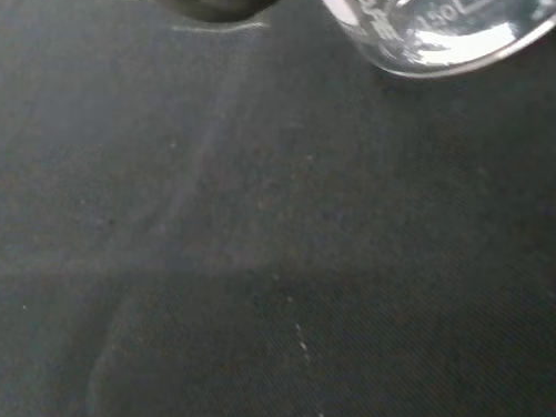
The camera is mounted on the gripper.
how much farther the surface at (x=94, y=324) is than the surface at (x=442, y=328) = 68 millimeters
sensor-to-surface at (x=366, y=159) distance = 168 millimeters
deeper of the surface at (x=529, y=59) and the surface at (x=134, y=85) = the surface at (x=134, y=85)
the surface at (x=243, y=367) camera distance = 158 millimeters
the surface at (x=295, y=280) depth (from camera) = 162 millimeters
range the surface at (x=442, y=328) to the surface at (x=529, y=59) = 65 millimeters
